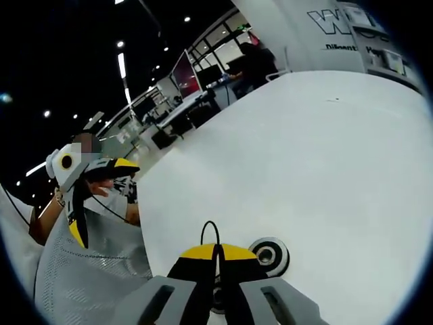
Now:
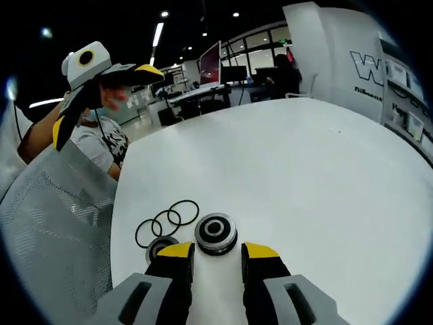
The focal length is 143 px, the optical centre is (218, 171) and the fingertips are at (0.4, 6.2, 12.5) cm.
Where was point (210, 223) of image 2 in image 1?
[261, 251]
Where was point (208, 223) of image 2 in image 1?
[258, 251]
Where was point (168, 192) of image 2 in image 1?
[192, 216]
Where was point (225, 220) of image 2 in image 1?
[273, 244]
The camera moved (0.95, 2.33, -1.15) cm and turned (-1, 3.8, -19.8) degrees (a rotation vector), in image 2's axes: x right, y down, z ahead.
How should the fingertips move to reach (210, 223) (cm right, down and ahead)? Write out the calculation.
Match in image 1: (261, 251)
Lens distortion: too large to triangulate
Depth ≈ 13.7 cm
Right of the camera ≈ -0.8 cm
Down from the camera ≈ 5.3 cm
From the fingertips = (right, down, depth) − fingertips = (-0.8, 5.3, 13.7) − (0.4, 6.2, 12.5) = (-1.2, -0.9, 1.2) cm
If I closed now, would that point be between the fingertips? maybe
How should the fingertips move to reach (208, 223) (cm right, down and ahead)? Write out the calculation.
Match in image 1: (258, 251)
Lens distortion: too large to triangulate
Depth ≈ 13.8 cm
Right of the camera ≈ -1.0 cm
Down from the camera ≈ 5.2 cm
From the fingertips = (right, down, depth) − fingertips = (-1.0, 5.2, 13.8) − (0.4, 6.2, 12.5) = (-1.4, -1.0, 1.3) cm
If I closed now, would that point be between the fingertips? maybe
